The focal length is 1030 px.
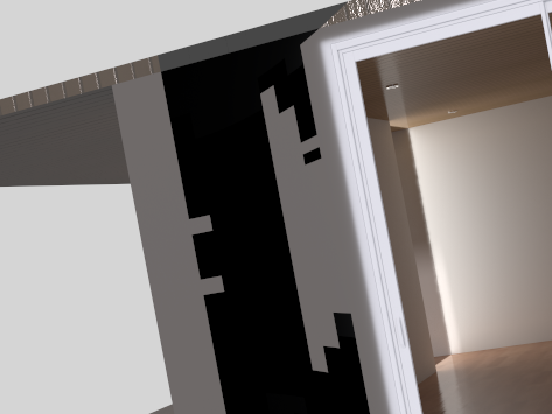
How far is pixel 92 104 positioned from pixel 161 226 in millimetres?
1117

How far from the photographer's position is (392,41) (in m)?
5.57

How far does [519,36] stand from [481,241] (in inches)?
195

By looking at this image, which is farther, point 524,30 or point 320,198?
point 524,30

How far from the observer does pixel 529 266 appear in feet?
38.0

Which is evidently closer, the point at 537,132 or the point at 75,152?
the point at 75,152

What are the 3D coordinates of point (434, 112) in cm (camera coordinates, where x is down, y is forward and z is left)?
(-100, 1095, -168)

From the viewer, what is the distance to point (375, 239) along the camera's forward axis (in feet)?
18.5

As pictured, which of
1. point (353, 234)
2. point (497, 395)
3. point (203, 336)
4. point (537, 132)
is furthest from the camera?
point (537, 132)

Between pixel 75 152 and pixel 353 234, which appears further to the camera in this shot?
pixel 75 152

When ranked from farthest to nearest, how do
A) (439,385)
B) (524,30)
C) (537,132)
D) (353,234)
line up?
(537,132) → (439,385) → (524,30) → (353,234)

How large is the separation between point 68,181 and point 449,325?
4631mm

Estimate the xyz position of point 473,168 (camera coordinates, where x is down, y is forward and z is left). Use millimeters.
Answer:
(-443, 11824, -2266)

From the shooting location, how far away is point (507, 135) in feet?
38.2

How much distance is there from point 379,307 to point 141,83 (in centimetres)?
194

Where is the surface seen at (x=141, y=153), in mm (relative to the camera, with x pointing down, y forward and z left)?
(-316, 6188, 792)

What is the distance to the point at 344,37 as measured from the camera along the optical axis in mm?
5652

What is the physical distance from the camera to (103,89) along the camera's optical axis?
6326mm

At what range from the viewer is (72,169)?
10088 millimetres

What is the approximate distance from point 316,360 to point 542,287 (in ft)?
21.0

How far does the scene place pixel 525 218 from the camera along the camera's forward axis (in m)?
11.6

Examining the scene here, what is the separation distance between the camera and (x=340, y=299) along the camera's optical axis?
571 centimetres

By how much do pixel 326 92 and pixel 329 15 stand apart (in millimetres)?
416
